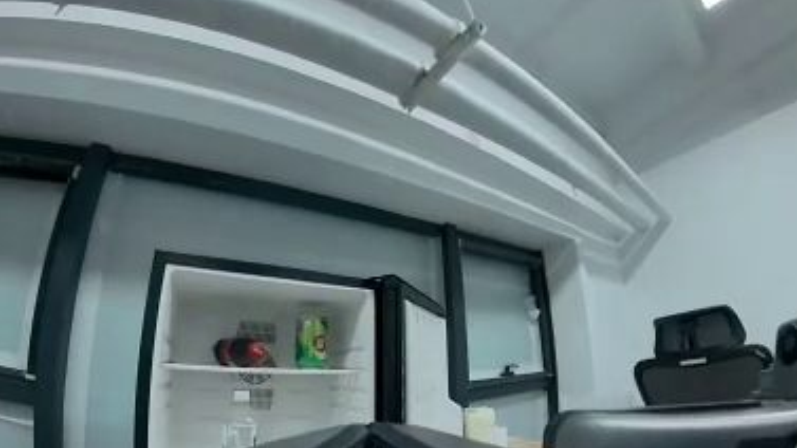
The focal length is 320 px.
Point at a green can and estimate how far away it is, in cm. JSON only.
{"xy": [309, 347], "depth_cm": 61.8}
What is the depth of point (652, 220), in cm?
208.3
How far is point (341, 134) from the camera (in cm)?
123.6
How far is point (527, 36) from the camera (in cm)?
187.6
